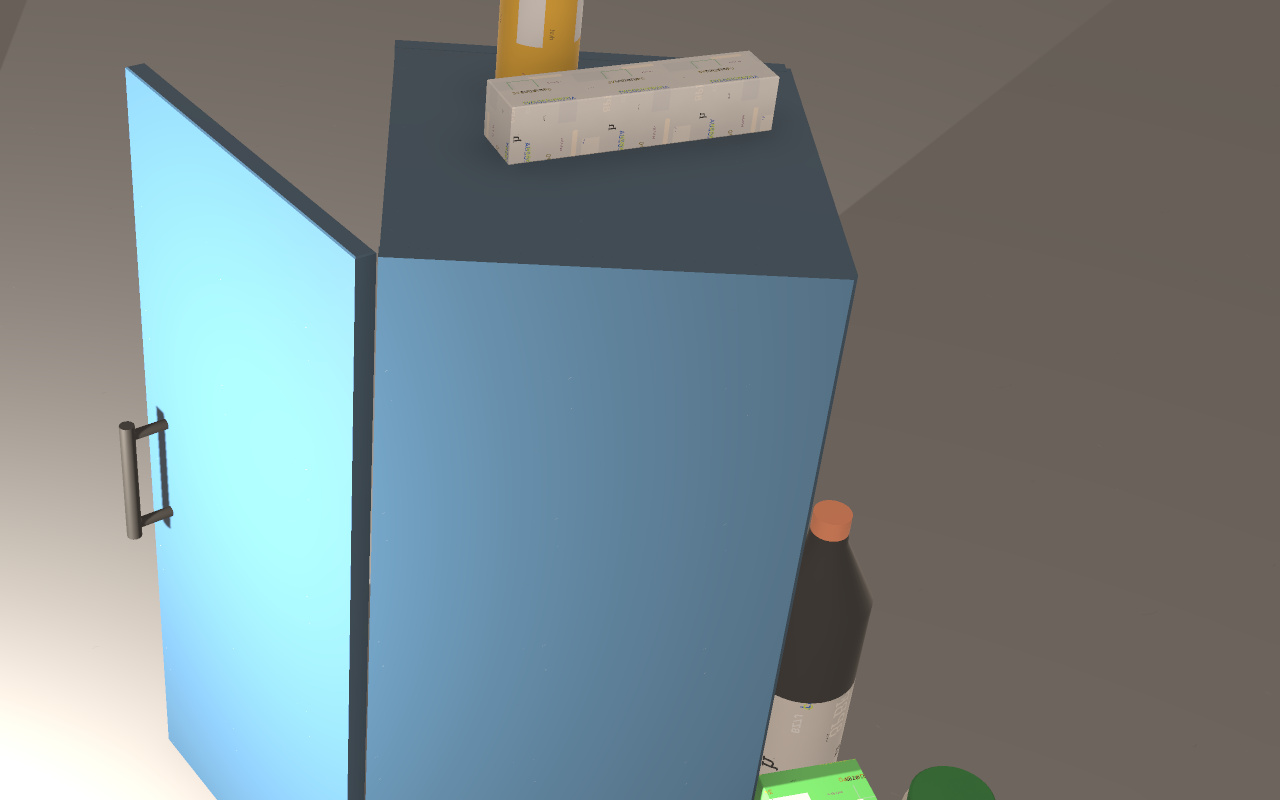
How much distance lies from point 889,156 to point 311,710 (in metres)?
1.51

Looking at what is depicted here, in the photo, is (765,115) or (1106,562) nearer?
(765,115)

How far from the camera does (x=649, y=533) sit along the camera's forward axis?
115.5 cm

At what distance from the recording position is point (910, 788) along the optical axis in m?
1.44

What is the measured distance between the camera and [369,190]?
2.33 meters

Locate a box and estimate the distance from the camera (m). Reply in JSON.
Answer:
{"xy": [628, 106], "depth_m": 1.142}

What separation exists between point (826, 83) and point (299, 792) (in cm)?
167.4

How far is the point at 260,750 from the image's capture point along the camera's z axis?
1375 mm

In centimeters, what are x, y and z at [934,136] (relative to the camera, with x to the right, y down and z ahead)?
(42.2, -37.8, 262.6)

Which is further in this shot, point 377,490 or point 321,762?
point 321,762

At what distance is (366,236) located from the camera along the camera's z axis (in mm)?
2239

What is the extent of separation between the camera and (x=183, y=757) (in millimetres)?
1521

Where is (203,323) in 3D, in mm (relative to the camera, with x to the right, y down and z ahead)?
(-289, -51, 1213)

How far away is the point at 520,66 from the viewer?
46.00 inches

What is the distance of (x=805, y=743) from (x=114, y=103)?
146.4cm

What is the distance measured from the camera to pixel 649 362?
42.48 inches

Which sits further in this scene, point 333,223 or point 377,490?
point 377,490

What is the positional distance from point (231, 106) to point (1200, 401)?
1.32 meters
